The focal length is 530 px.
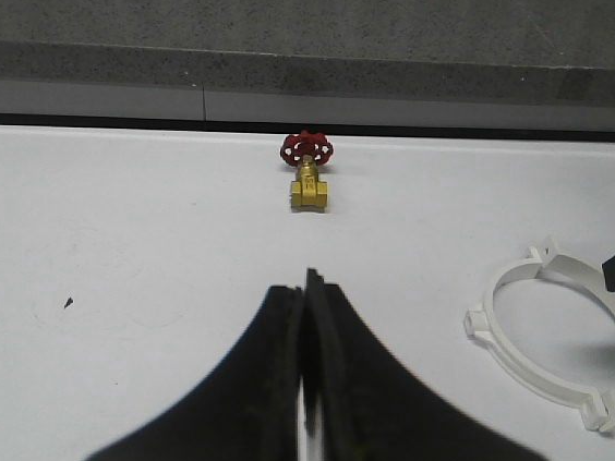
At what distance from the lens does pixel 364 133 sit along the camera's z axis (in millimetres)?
596

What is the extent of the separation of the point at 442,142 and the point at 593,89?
0.16 m

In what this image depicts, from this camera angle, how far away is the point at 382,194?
524mm

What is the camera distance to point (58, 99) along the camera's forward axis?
55.1 centimetres

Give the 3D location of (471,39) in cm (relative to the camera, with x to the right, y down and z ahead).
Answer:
(17.4, -20.2, 56.0)

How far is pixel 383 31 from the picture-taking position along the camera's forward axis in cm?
56.7

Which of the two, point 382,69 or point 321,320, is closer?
point 321,320

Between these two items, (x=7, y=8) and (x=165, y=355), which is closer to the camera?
(x=165, y=355)

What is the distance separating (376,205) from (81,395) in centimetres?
29.5

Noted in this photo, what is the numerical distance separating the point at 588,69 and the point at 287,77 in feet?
0.98

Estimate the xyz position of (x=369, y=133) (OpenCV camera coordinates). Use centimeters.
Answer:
(6.9, -10.9, 59.6)

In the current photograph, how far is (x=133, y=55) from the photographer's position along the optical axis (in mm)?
508

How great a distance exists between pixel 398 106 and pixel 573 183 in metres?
0.19

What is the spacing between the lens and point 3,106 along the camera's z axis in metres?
0.56

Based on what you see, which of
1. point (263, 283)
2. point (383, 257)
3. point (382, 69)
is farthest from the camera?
point (382, 69)

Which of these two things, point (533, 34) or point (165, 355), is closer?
point (165, 355)

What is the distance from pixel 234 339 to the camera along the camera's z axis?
1.307ft

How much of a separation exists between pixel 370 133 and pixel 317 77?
98 mm

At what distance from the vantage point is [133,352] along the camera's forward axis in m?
0.39

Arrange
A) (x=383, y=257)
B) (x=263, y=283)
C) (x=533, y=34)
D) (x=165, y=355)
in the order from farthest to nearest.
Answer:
(x=533, y=34), (x=383, y=257), (x=263, y=283), (x=165, y=355)

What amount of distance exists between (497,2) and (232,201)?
373 millimetres

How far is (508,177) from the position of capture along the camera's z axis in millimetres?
555

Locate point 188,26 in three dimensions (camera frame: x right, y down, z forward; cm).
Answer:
(-12.4, -21.2, 54.4)
